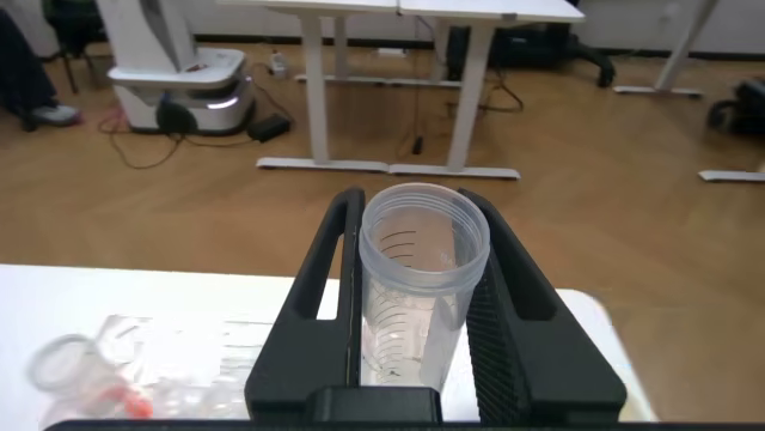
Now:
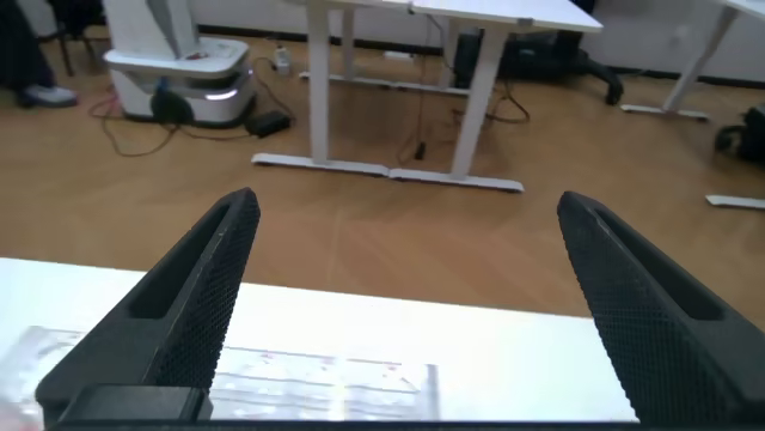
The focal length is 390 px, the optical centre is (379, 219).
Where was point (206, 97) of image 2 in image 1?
[208, 106]
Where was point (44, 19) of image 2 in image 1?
[46, 41]
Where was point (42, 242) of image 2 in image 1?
[65, 255]
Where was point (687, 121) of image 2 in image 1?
[680, 99]
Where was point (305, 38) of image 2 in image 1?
[299, 41]
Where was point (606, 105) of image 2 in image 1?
[599, 88]
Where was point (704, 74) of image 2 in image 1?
[696, 50]
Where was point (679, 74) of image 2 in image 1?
[670, 53]
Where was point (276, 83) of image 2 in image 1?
[274, 87]
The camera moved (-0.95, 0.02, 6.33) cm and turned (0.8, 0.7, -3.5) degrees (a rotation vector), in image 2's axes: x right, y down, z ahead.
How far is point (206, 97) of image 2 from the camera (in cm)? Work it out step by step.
In image 1: (208, 106)
Lens distortion: small
With the camera's turn undone = (208, 106) rotated by (-0.8, -0.7, 3.5) degrees = (210, 101)
Disparity in x = 210 − 206 = 4 px, too small to triangulate
Depth by eye ≈ 177.3 cm
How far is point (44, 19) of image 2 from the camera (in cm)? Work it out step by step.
In image 1: (46, 41)
Lens distortion: small
With the camera's turn undone = (46, 41) rotated by (-0.8, -0.7, 3.5) degrees = (51, 26)
Disparity in x = 51 − 44 = 7 px, too small to triangulate
Depth by eye ≈ 255.7 cm
